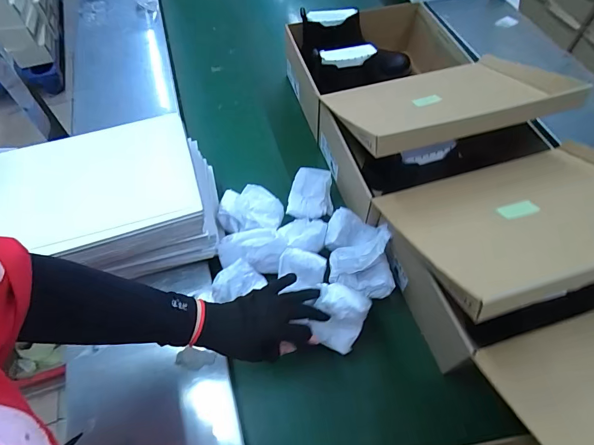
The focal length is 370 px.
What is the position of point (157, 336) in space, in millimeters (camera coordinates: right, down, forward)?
(-163, 133, 429)

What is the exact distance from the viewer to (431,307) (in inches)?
22.85

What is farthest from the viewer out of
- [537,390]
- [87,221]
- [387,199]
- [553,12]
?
[553,12]

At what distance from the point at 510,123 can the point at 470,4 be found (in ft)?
2.800

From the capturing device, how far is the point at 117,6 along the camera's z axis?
112.5 cm

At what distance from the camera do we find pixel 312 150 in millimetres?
830

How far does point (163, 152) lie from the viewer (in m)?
0.690

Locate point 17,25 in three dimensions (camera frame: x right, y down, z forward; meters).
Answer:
(-1.384, -0.980, 1.829)

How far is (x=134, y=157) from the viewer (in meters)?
0.691

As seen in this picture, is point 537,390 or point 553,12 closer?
point 537,390

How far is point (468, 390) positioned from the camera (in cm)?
52.2

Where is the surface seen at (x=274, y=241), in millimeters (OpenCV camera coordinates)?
(-36, 29, 581)

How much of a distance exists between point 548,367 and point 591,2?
1.959m

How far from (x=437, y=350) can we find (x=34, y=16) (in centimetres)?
253.4

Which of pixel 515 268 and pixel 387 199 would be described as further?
pixel 387 199

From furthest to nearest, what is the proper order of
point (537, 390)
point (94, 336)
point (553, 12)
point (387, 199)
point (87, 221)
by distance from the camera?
point (553, 12) → point (87, 221) → point (387, 199) → point (537, 390) → point (94, 336)

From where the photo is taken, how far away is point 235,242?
1.949 feet

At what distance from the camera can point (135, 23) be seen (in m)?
1.169

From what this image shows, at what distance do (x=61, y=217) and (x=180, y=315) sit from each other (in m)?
0.465

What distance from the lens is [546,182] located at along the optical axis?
0.548m

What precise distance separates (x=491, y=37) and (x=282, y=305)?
124.3cm

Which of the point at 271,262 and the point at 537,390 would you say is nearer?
the point at 537,390

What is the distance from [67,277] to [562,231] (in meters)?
0.600
